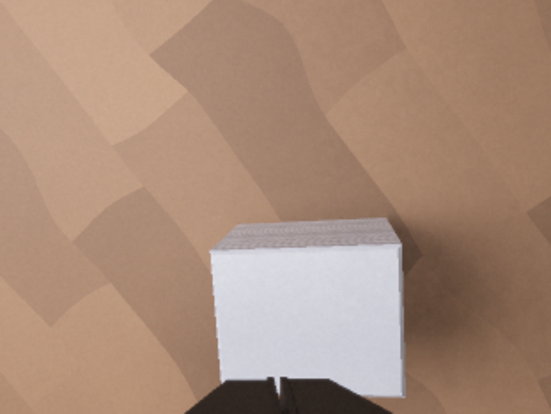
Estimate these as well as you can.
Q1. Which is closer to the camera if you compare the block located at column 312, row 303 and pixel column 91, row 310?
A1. The block located at column 312, row 303.

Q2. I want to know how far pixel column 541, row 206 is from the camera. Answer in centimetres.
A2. 20 cm.

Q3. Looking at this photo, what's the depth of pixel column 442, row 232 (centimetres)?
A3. 20 cm.

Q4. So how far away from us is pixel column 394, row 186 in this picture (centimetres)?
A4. 20 cm.

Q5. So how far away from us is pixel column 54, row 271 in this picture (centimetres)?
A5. 22 cm.

